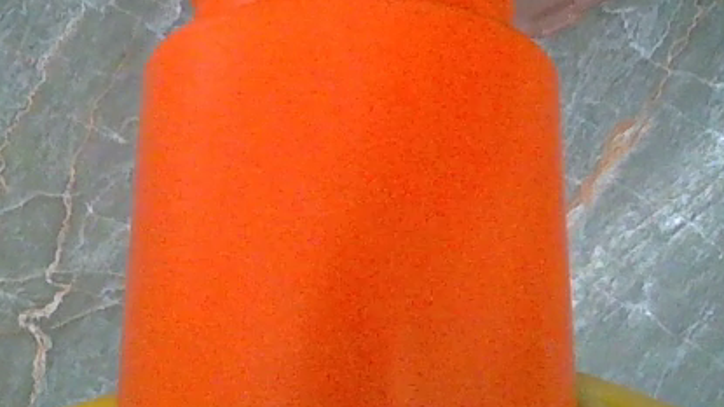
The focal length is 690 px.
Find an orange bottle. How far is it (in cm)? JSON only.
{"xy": [346, 386], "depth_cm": 5.9}
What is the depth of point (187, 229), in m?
0.07
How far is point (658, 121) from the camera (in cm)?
14.1
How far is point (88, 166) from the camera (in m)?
0.14
